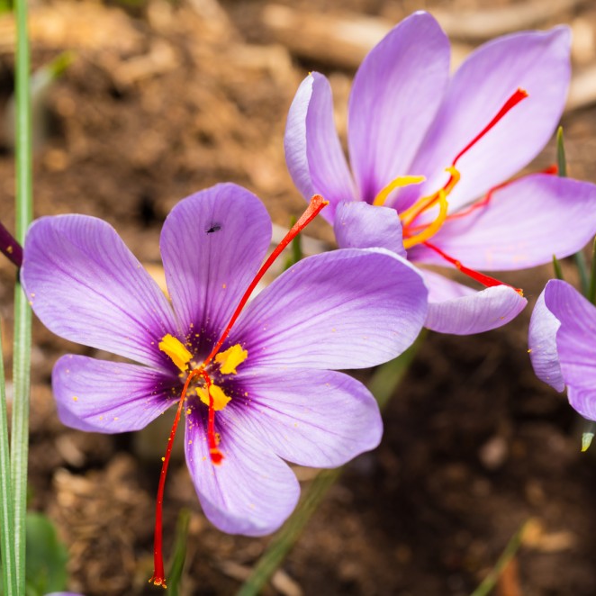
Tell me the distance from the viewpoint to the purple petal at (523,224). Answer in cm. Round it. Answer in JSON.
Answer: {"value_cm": 24}
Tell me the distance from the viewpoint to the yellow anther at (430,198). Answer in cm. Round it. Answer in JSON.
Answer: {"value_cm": 24}
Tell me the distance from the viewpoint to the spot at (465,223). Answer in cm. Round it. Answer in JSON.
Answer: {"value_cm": 25}
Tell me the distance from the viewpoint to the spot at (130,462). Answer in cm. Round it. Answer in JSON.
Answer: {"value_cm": 28}
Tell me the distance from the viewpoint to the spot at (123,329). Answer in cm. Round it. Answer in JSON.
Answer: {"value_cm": 21}
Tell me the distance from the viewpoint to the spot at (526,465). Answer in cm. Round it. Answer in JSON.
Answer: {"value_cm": 30}
